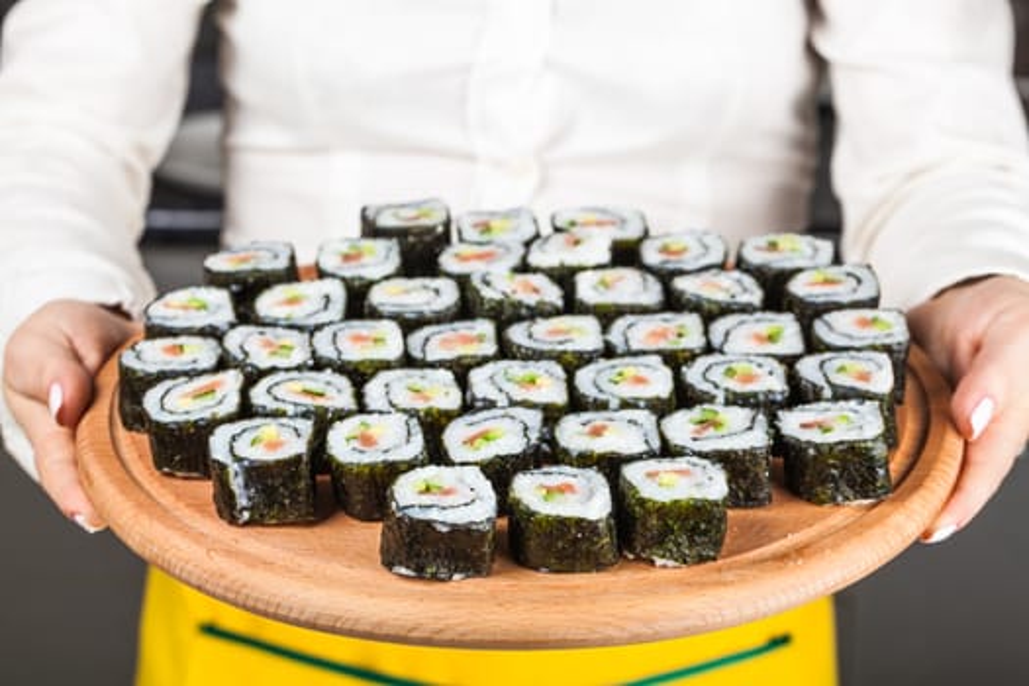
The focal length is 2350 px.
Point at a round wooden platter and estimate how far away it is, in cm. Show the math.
Position in the image: (510, 592)
Edge pixels: (142, 553), (933, 514)
Apparent span = sqrt((933 - 142)**2 + (553 - 514)**2) = 792 px
Real span ~ 27.0 cm
Depth = focal length * real span / apparent span = 2350 * 27.0 / 792 = 80.1 cm
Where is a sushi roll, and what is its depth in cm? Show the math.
Position in the image: (440, 524)
Edge pixels: (391, 571), (487, 481)
Apparent span = sqrt((487 - 391)**2 + (571 - 481)**2) = 132 px
Real span ~ 4.5 cm
Depth = focal length * real span / apparent span = 2350 * 4.5 / 132 = 80.1 cm
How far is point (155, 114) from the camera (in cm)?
110.7
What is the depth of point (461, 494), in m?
0.82
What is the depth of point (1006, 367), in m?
0.89
